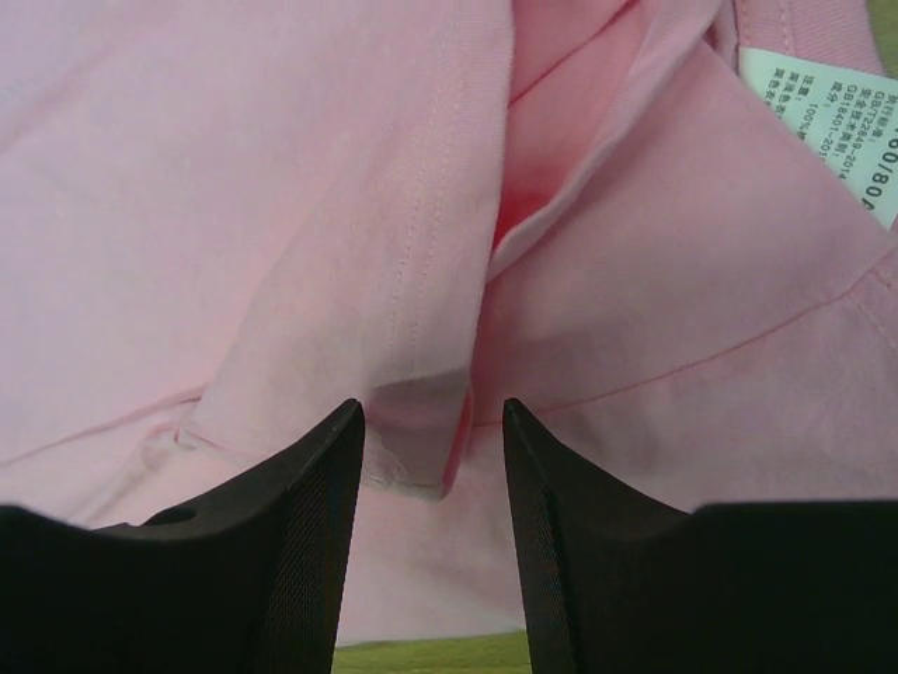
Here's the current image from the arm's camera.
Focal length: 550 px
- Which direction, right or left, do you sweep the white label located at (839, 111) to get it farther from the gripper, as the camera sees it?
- Right
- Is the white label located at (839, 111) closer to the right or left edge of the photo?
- Right
